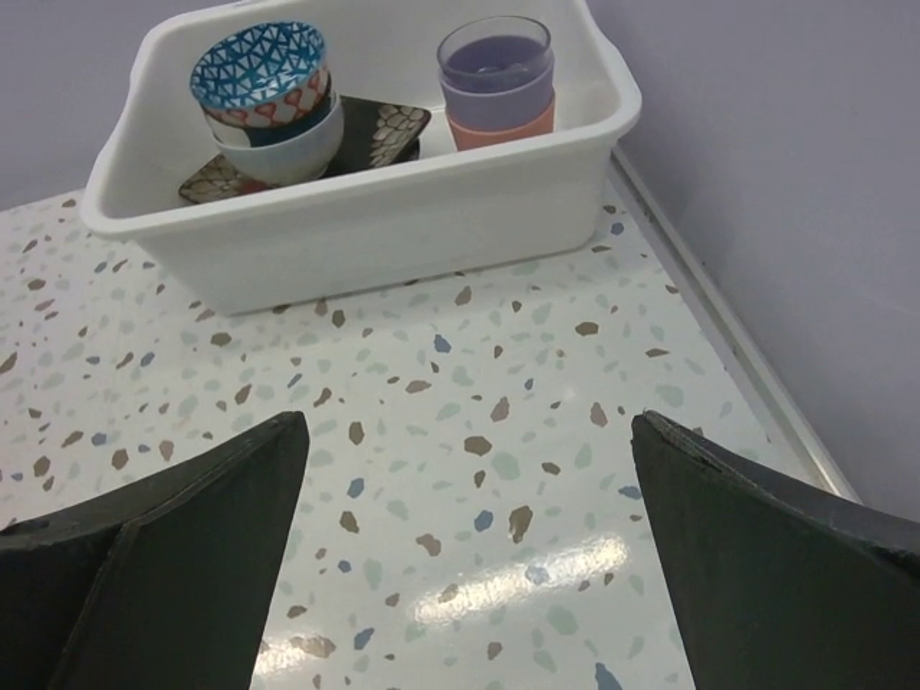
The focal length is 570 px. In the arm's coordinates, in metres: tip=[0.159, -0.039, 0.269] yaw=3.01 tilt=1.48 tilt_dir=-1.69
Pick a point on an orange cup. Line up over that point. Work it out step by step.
Orange cup: at (525, 130)
Going straight down, the gripper lands at: (529, 608)
Offset right in the image ≈ 0.024 m
Offset up in the image ≈ 0.309 m
Image right, in the arm's axes = (cos(yaw), sin(yaw)) = (cos(3.01), sin(3.01)) = (-0.991, 0.131)
Image up, in the arm's axes = (-sin(yaw), cos(yaw)) = (-0.131, -0.991)
Move = offset right * image right + offset up * image up = 0.024 * (-0.991, 0.131) + 0.309 * (-0.131, -0.991) = (-0.064, -0.303) m
Target = tip + move = (0.159, -0.039) + (-0.064, -0.303) = (0.095, -0.342) m
Length of the move = sqrt((-0.064)^2 + (-0.303)^2) = 0.310 m
Lined up before moving (within 0.02 m)? 0.310 >= 0.02, so no
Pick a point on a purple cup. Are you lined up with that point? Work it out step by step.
Purple cup: at (496, 61)
Going straight down, the gripper lands at: (529, 608)
Offset right in the image ≈ 0.007 m (as if seen from straight overhead; perspective puts the point's pixel left of the landing spot)
Offset up in the image ≈ 0.360 m
Image right, in the arm's axes = (cos(yaw), sin(yaw)) = (cos(3.01), sin(3.01)) = (-0.991, 0.131)
Image up, in the arm's axes = (-sin(yaw), cos(yaw)) = (-0.131, -0.991)
Move = offset right * image right + offset up * image up = 0.007 * (-0.991, 0.131) + 0.360 * (-0.131, -0.991) = (-0.054, -0.356) m
Target = tip + move = (0.159, -0.039) + (-0.054, -0.356) = (0.105, -0.395) m
Length of the move = sqrt((-0.054)^2 + (-0.356)^2) = 0.360 m
Lined up (within 0.02 m)? 0.360 >= 0.02, so no
